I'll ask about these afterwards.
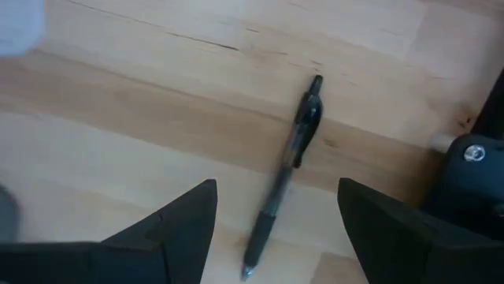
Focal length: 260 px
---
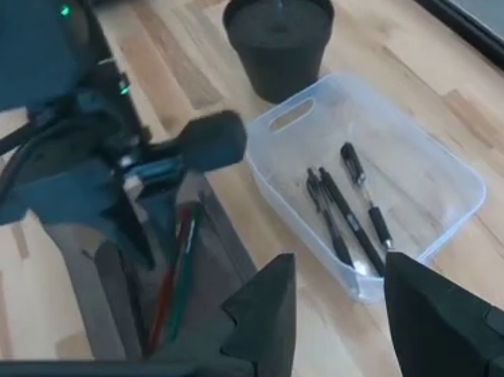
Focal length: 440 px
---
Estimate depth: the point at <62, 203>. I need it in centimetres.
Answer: 24.5 cm.
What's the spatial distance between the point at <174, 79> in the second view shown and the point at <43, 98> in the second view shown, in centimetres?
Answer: 36.9 cm.
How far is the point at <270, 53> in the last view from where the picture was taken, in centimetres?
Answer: 44.7 cm.
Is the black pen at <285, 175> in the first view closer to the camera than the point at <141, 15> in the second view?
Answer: Yes.
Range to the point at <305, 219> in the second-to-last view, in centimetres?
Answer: 16.8 cm.
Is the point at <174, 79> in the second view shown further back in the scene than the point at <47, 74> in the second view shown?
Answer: Yes.
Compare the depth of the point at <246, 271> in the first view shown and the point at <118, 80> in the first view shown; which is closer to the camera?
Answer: The point at <118, 80> in the first view shown.
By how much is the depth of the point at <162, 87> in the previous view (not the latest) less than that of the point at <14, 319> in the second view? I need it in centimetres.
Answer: 27.9 cm.
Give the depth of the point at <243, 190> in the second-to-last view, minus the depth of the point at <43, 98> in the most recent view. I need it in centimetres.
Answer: -5.8 cm.
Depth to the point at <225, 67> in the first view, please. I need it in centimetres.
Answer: 14.3 cm.
